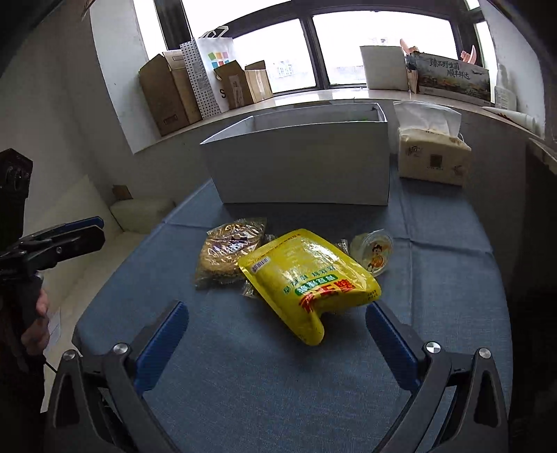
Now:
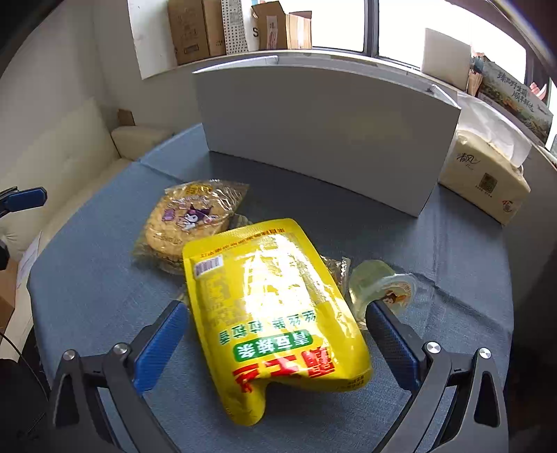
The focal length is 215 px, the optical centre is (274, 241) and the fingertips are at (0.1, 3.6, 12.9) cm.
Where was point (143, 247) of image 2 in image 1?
[203, 272]
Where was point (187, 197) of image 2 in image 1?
[226, 233]
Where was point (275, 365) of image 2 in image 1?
[321, 290]
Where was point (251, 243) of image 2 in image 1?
[283, 245]
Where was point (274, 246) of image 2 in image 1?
[298, 242]
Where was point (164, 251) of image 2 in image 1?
[222, 269]
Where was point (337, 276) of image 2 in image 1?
[341, 249]
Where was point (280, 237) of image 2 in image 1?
[299, 237]
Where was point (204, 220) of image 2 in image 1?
[244, 244]
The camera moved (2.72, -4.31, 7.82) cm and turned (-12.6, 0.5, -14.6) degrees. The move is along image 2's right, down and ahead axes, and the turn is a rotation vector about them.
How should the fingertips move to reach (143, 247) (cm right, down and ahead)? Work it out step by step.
In image 1: (203, 272)
Lens distortion: too large to triangulate
Estimated depth ≈ 16.2 cm
Right of the camera ≈ -11.4 cm
Down from the camera ≈ 0.6 cm
From the fingertips = (right, down, depth) − fingertips = (-11.4, 0.6, 16.2) − (0.1, 3.6, 12.9) = (-11.5, -3.0, 3.3) cm
Between the fingers? no
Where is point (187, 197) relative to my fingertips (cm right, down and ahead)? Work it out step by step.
In image 1: (226, 233)
Lens distortion: too large to triangulate
Estimated depth ≈ 18.3 cm
Right of the camera ≈ -8.0 cm
Down from the camera ≈ -4.0 cm
From the fingertips = (right, down, depth) − fingertips = (-8.0, -4.0, 18.3) − (0.1, 3.6, 12.9) = (-8.1, -7.6, 5.4) cm
Between the fingers? no
